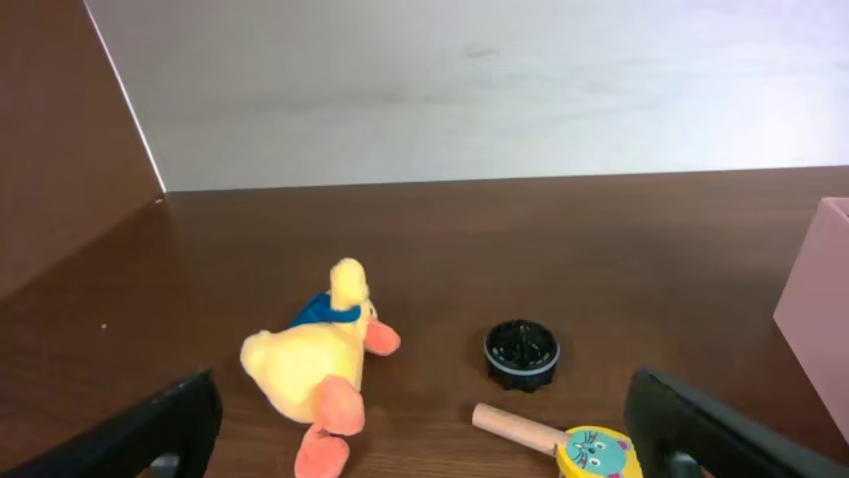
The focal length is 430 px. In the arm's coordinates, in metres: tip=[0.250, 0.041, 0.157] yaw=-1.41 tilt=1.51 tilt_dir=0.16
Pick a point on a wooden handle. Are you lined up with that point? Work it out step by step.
Wooden handle: pixel (525, 432)
Going straight down, the gripper lands: below the image
Gap right in the image ≈ 0.047 m
Gap up in the image ≈ 0.101 m
Image right, in the arm's axes = (cos(yaw), sin(yaw)) = (cos(-1.41), sin(-1.41)) = (0.160, -0.987)
Image up, in the arm's axes = (-sin(yaw), cos(yaw)) = (0.987, 0.160)
Move = gap right · image right + gap up · image up = 0.047 · (0.160, -0.987) + 0.101 · (0.987, 0.160) = (0.107, -0.030) m
Goal = tip + move = (0.250, 0.041) + (0.107, -0.030) = (0.357, 0.011) m
Length of the move = √(0.107² + (-0.030)²) = 0.111 m
Lined up (within 0.02 m)? 0.111 ≥ 0.02, so no
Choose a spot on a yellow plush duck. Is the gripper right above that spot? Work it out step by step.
Yellow plush duck: pixel (301, 360)
Going straight down, the gripper lands: below the image
Gap right in the image ≈ -0.088 m
Gap up in the image ≈ 0.129 m
Image right, in the arm's axes = (cos(yaw), sin(yaw)) = (cos(-1.41), sin(-1.41)) = (0.160, -0.987)
Image up, in the arm's axes = (-sin(yaw), cos(yaw)) = (0.987, 0.160)
Move = gap right · image right + gap up · image up = -0.088 · (0.160, -0.987) + 0.129 · (0.987, 0.160) = (0.113, 0.107) m
Goal = tip + move = (0.250, 0.041) + (0.113, 0.107) = (0.363, 0.148) m
Length of the move = √(0.113² + 0.107²) = 0.156 m
Lined up (within 0.02 m)? 0.156 ≥ 0.02, so no
